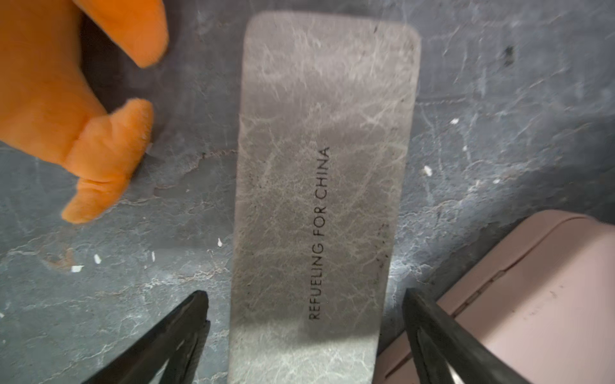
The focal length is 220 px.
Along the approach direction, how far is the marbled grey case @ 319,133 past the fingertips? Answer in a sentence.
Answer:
Along the tool axis, the marbled grey case @ 319,133 sits beyond the tool tip by 17 mm.
